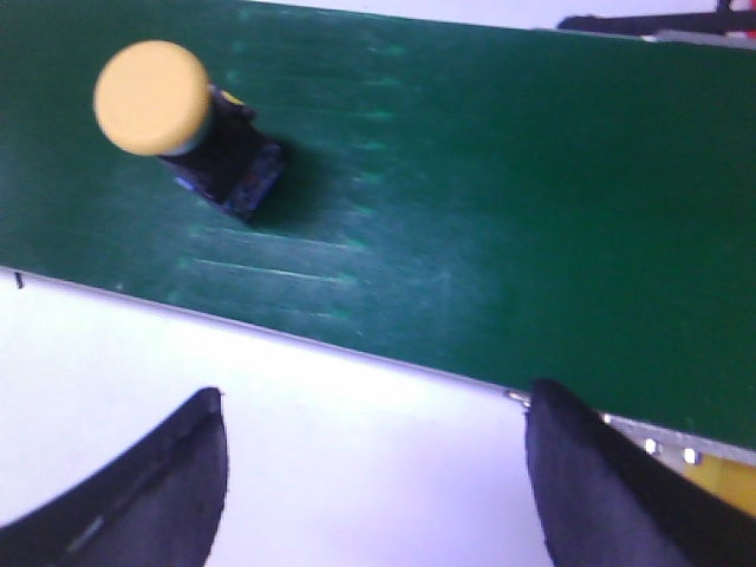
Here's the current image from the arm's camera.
The real-world width of the yellow button @ 154,85 is close to 1.4 in.
